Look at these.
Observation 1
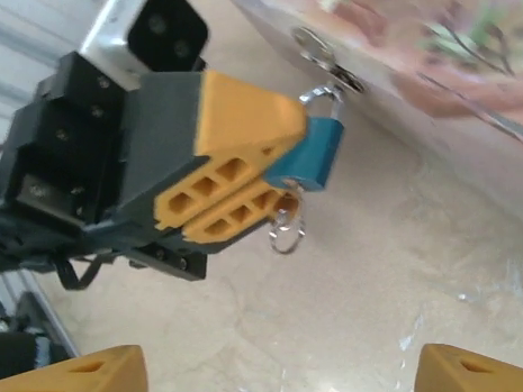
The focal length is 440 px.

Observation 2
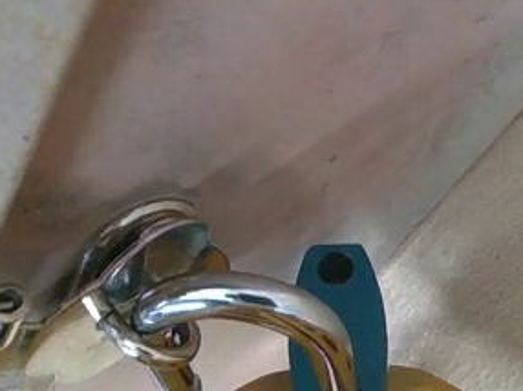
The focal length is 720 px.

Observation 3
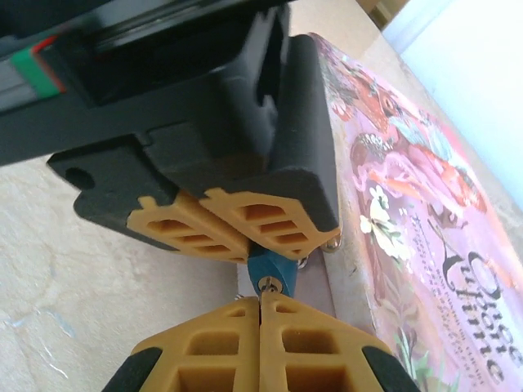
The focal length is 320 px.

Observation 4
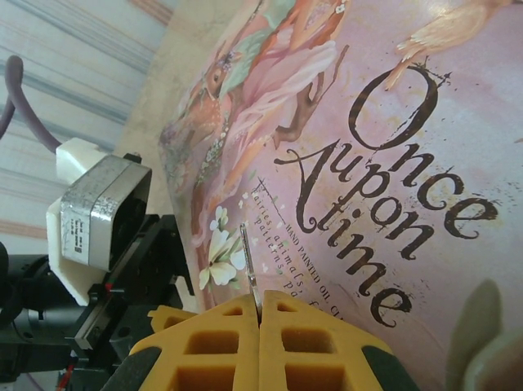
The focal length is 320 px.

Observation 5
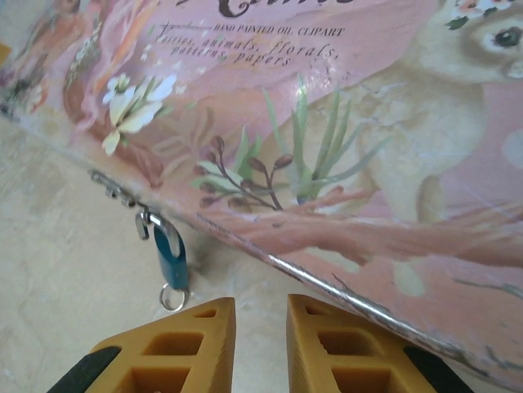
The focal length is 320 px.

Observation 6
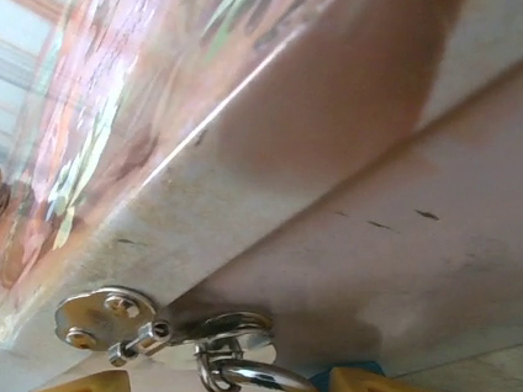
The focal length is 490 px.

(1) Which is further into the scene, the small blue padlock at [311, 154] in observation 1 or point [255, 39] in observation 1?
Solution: Point [255, 39] in observation 1
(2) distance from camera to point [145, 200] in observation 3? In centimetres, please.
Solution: Approximately 6.8 centimetres
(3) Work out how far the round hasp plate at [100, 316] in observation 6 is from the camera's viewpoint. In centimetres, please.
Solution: Approximately 7.1 centimetres
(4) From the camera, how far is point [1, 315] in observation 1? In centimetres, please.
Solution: Approximately 50.6 centimetres
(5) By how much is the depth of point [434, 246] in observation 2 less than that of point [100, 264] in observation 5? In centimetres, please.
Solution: 9.6 centimetres
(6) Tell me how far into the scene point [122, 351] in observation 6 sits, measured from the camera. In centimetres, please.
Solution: Approximately 7.6 centimetres
